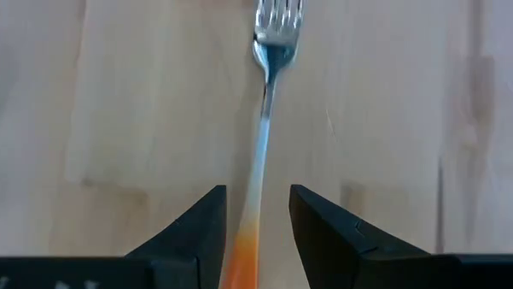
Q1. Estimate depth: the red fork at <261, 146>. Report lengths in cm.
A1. That's 12.8 cm.

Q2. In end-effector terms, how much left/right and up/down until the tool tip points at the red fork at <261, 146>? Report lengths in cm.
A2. That's 0.0 cm to the left and 1.3 cm up.

